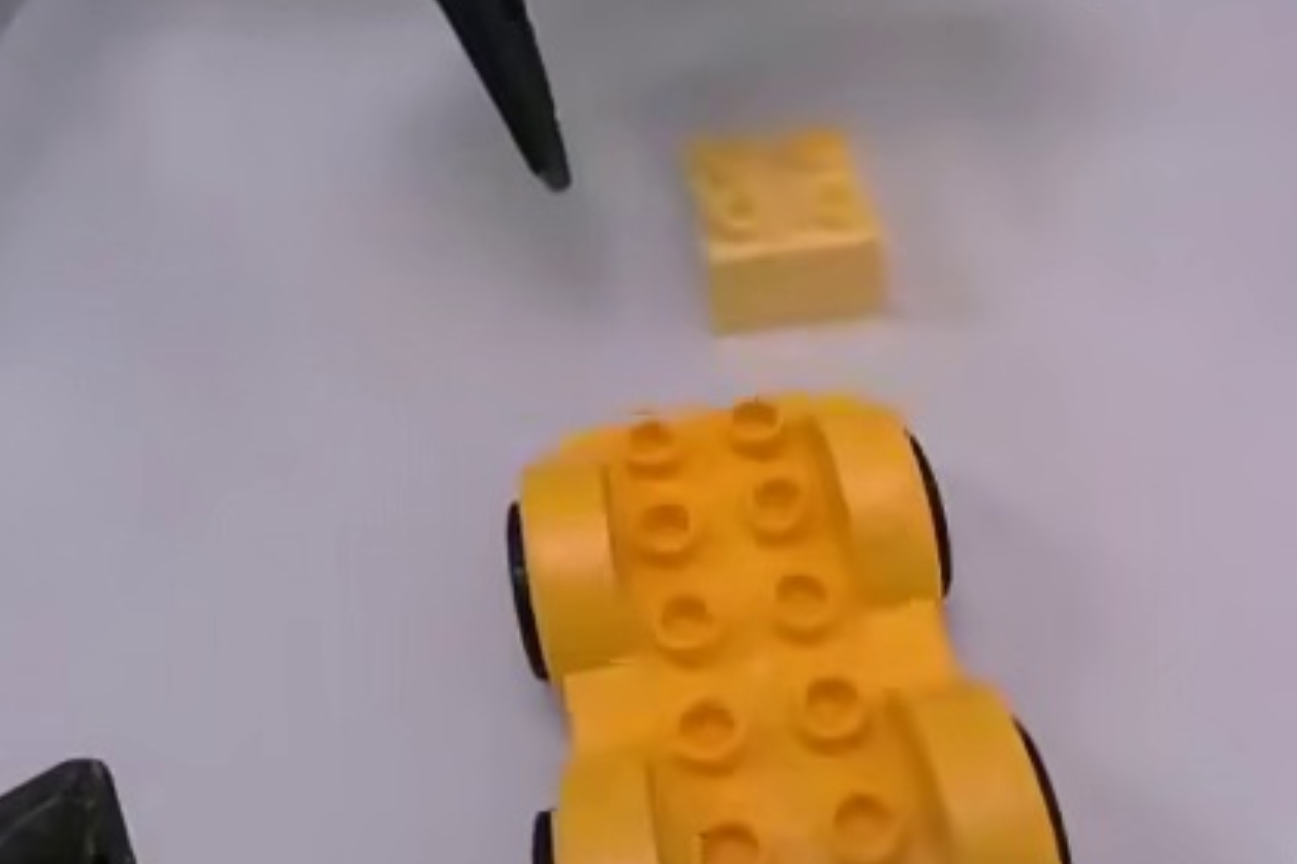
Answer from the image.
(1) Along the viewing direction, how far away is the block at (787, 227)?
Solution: approximately 22 centimeters
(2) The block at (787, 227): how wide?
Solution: approximately 3 centimeters
